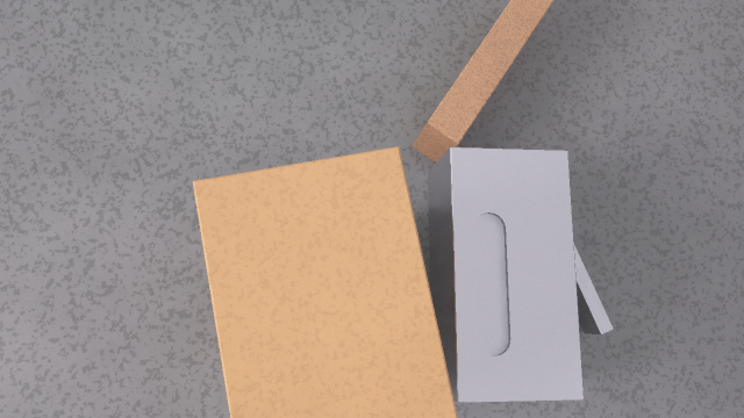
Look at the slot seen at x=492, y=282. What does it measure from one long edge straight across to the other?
0.020 meters
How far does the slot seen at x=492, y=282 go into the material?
0.003 meters
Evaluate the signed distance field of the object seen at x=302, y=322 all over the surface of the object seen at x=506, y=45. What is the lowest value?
0.068 meters
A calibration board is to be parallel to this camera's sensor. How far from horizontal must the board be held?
12°
